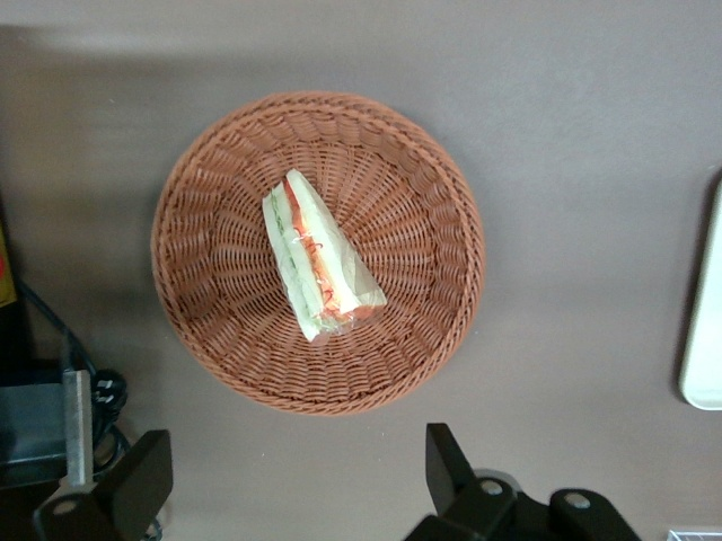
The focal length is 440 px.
Q: How far are pixel (117, 362) and pixel (521, 28) from each other?
Options: 51.9cm | 24.2cm
A: 51.9cm
Q: distance from camera to pixel (521, 28)?
Options: 38.0cm | 202.0cm | 115.7cm | 66.3cm
A: 38.0cm
Q: Depth to pixel (306, 221), please.
Options: 165.3cm | 359.3cm | 35.0cm | 76.0cm
A: 35.0cm
Q: Give me the depth of pixel (3, 275).
Options: 41.6cm | 24.6cm | 70.3cm
A: 41.6cm
Q: What depth does the camera see pixel (359, 452) at?
Options: 97.5cm | 50.1cm
A: 50.1cm
Q: If I'm looking through this camera, how far away is pixel (117, 362)?
Options: 103.6cm | 21.6cm | 47.3cm | 227.1cm
A: 47.3cm
Q: Looking at this photo, what's the depth of pixel (78, 144)?
Options: 68.7cm | 41.0cm
A: 41.0cm
Q: Depth of pixel (246, 201) from the viewer?
Options: 22.6cm | 40.9cm
A: 40.9cm
